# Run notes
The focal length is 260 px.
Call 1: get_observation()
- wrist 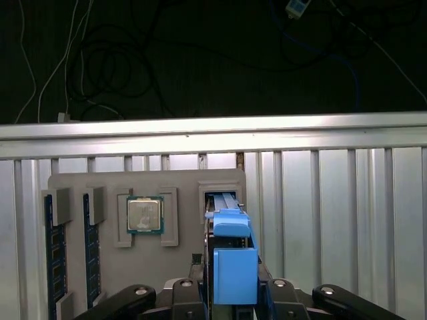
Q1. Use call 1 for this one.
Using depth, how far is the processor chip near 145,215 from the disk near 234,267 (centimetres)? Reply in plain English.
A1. A string stretched from the processor chip near 145,215 to the disk near 234,267 would measure 16.2 centimetres.

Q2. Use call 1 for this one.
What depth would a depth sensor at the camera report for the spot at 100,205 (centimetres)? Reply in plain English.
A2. The camera sees the spot at 100,205 at a depth of 26.3 centimetres.

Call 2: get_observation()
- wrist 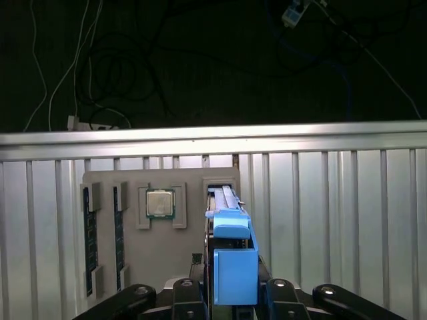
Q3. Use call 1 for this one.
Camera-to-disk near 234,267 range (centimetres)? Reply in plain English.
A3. Seen from the camera, the disk near 234,267 lies at a depth of 12.0 centimetres.

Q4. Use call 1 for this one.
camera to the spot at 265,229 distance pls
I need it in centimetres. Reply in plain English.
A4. From where the picture was taken, the spot at 265,229 is about 28.3 centimetres away.

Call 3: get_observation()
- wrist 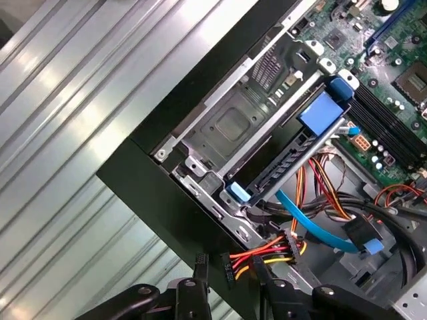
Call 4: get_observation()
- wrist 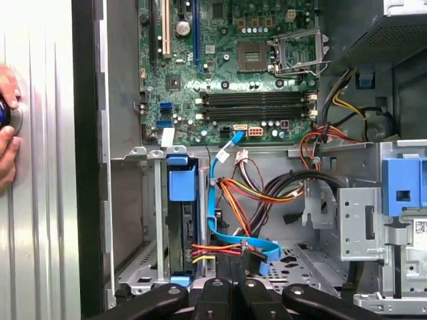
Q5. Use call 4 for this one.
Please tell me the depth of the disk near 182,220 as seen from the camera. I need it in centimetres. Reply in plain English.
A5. The distance from the camera to the disk near 182,220 comes out to 23.3 centimetres.

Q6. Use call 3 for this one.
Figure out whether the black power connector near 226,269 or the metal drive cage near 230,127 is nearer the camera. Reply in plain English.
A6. The nearer to the camera, of the metal drive cage near 230,127 and the black power connector near 226,269, is the black power connector.

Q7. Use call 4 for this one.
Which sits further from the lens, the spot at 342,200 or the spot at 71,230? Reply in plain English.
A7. For the spot at 71,230 versus the spot at 342,200, the deeper object is the spot at 71,230.

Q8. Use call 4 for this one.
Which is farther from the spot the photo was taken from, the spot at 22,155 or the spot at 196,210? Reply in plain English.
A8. Of the spot at 22,155 and the spot at 196,210, the more remote from the camera is the spot at 22,155.

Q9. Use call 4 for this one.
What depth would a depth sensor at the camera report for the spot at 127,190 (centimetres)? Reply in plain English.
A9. The depth of the spot at 127,190 is 32.4 centimetres.

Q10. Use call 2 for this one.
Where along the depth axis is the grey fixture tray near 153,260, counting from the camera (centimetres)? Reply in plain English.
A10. In camera coordinates, the grey fixture tray near 153,260 has a depth of 34.8 centimetres.

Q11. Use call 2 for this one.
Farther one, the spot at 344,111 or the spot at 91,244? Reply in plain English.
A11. Of the two, the spot at 344,111 and the spot at 91,244, the farther is the spot at 344,111.

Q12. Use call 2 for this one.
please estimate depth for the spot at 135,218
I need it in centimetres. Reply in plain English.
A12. Along the camera's viewing axis, the spot at 135,218 is 33.7 centimetres out.

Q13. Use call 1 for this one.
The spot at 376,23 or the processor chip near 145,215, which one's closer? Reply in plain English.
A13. The nearer to the camera, of the processor chip near 145,215 and the spot at 376,23, is the processor chip near 145,215.

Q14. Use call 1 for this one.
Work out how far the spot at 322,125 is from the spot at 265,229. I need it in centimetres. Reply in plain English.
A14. The vector from the spot at 322,125 to the spot at 265,229 has a length of 12.7 centimetres.

